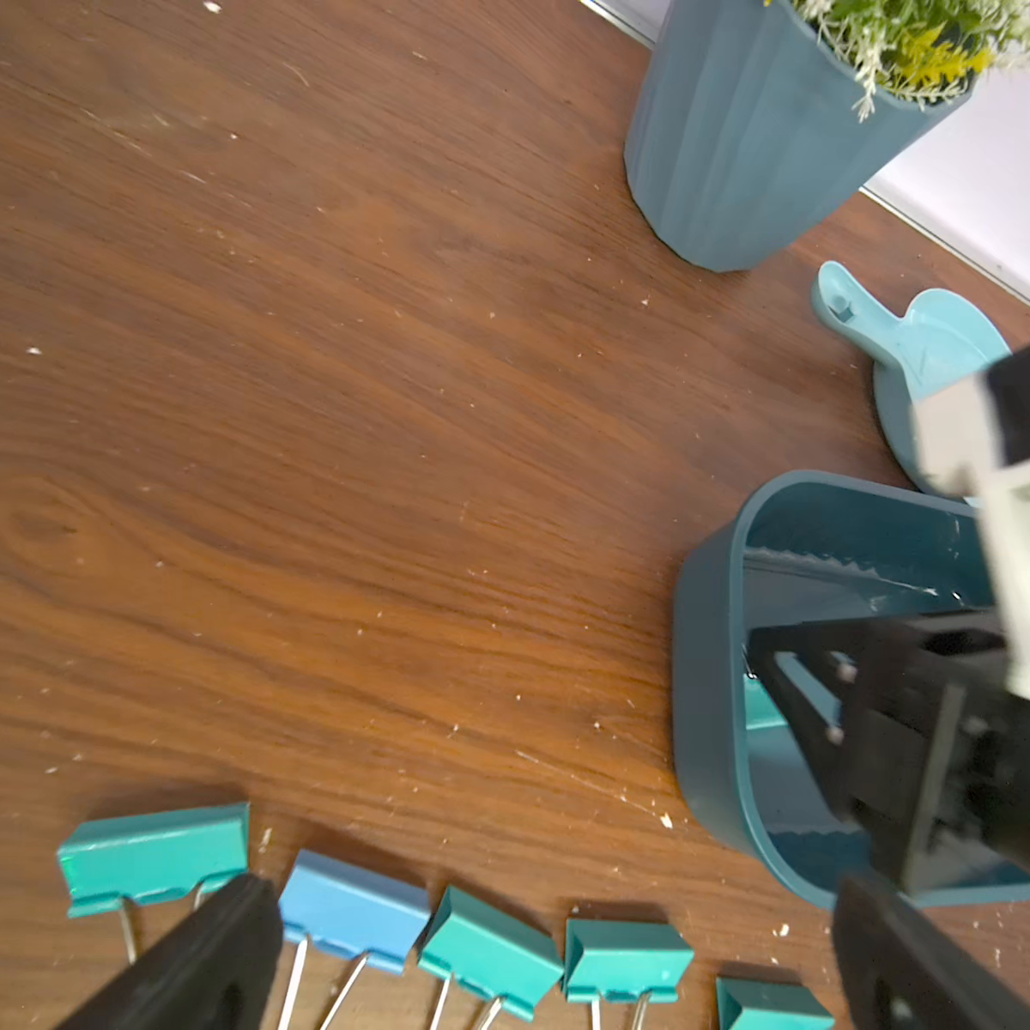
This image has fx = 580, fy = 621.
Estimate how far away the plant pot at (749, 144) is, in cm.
26.6
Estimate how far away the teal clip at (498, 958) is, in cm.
22.9
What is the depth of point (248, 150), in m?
0.263
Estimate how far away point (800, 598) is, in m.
0.319
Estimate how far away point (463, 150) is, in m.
0.306
